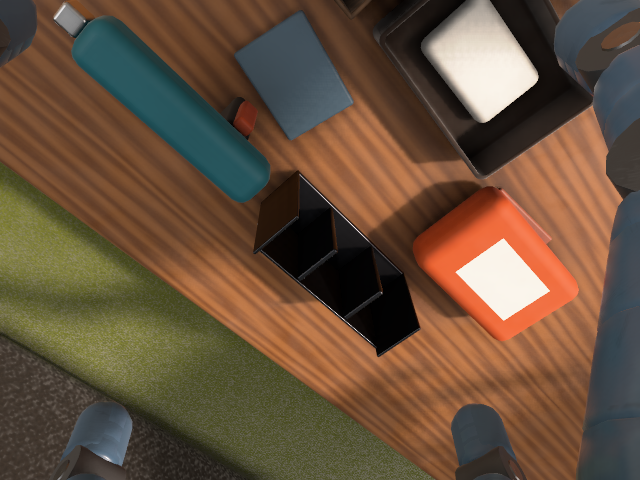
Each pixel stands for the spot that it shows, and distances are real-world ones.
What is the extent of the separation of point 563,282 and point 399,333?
0.165 m

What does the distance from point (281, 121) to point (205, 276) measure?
186mm

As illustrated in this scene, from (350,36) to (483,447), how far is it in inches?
12.73

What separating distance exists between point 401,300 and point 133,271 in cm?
55.8

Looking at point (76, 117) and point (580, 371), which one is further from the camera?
point (580, 371)

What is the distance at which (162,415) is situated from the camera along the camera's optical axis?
41.88 inches

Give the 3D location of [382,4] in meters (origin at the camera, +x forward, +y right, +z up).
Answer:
(0.389, 0.049, 0.184)

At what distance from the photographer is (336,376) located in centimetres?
59.8

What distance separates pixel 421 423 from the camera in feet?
2.123

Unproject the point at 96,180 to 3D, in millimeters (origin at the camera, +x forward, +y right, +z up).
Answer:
(458, -206, 55)

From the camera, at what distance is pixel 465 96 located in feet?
1.336

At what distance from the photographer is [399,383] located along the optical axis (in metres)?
0.608

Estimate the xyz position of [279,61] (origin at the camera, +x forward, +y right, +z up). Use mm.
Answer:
(403, -33, 144)

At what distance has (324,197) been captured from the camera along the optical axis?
47.0 centimetres

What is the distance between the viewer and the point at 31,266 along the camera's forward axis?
859 millimetres

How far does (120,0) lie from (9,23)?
0.313 m

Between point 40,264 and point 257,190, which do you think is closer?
point 257,190

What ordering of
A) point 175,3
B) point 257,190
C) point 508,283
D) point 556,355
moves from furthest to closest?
point 556,355
point 508,283
point 175,3
point 257,190

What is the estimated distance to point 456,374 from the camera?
1.977 feet

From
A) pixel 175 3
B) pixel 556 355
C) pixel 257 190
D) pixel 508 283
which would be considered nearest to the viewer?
pixel 257 190

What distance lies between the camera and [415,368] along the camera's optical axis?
595 millimetres

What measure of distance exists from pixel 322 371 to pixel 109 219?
0.294m

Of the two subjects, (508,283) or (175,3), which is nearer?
(175,3)
